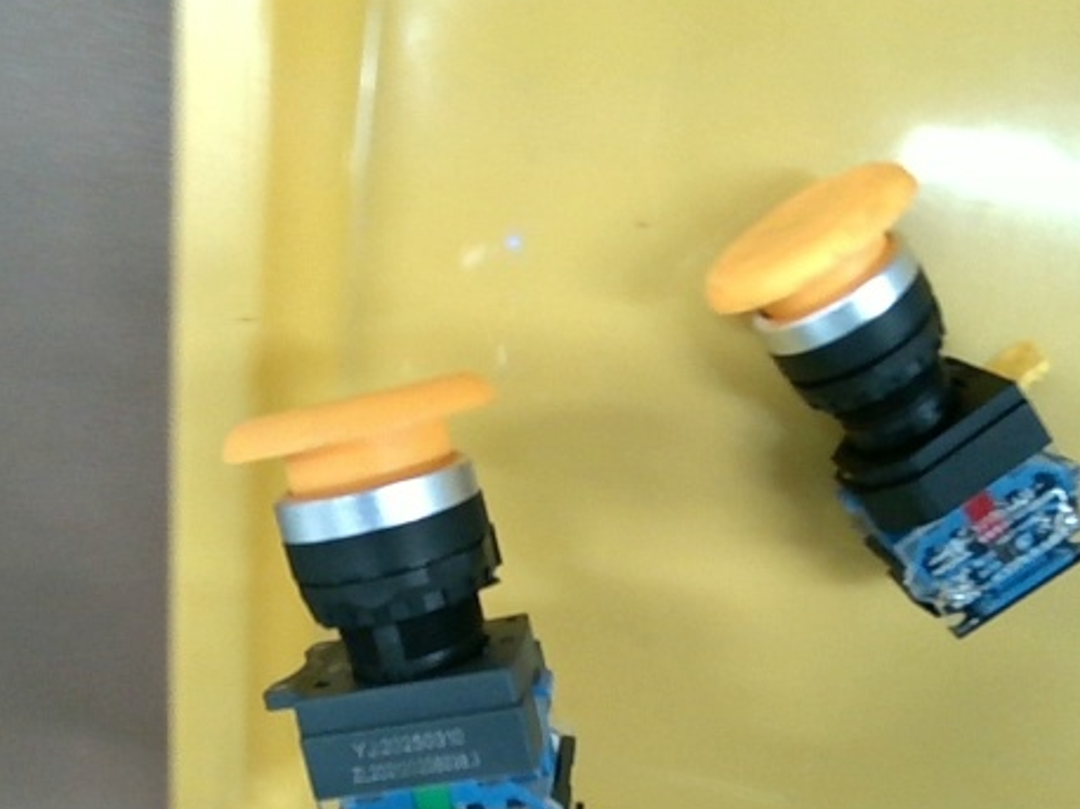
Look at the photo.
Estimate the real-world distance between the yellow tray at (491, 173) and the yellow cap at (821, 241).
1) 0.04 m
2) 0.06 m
2
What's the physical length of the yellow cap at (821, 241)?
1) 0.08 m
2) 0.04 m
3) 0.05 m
2
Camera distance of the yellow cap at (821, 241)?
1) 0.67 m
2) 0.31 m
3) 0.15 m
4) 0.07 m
3
